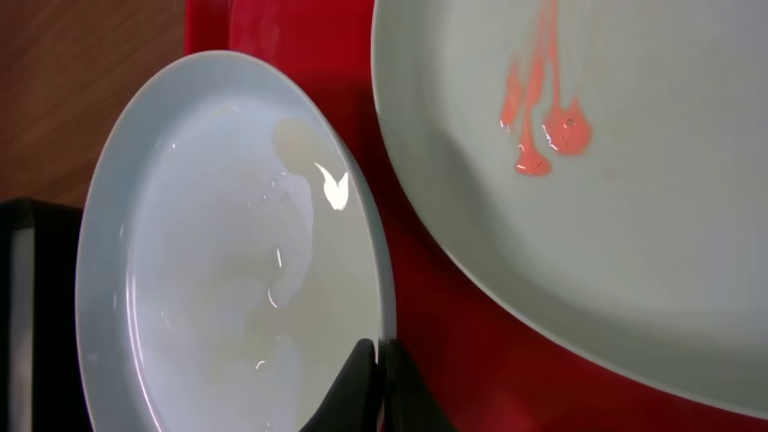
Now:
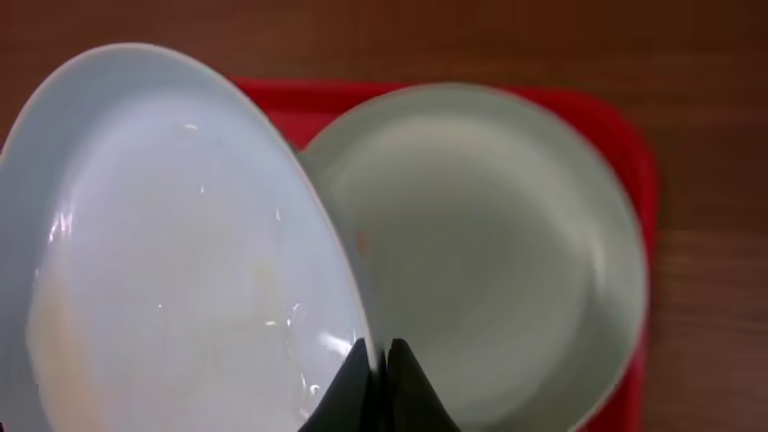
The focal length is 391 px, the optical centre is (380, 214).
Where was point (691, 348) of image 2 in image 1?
out of view
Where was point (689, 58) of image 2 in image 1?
out of view
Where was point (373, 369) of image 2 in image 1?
on the gripper
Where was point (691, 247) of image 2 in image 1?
out of view
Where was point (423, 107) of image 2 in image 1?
out of view
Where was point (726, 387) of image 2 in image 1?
out of view
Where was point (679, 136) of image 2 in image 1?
out of view
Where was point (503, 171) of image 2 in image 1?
out of view
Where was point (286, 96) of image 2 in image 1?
out of view
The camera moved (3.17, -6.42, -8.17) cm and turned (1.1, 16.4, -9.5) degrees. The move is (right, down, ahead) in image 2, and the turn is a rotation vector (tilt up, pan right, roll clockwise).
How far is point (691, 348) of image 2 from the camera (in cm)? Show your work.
Same point in image 1: out of view, so can't triangulate
Estimated depth ≈ 17.1 cm
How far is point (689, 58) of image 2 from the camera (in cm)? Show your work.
Same point in image 1: out of view, so can't triangulate
Estimated depth ≈ 18.6 cm
